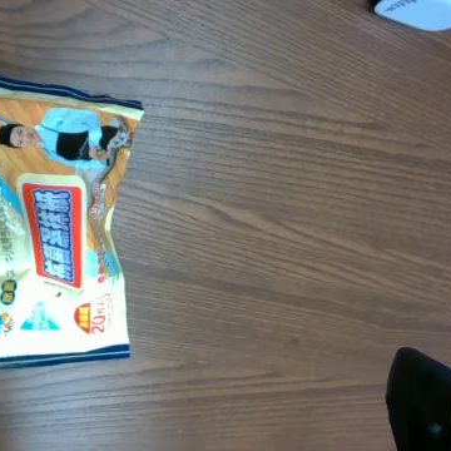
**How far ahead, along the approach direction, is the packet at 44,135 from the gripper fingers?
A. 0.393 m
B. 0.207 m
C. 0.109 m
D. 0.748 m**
B

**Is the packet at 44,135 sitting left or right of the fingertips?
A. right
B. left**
B

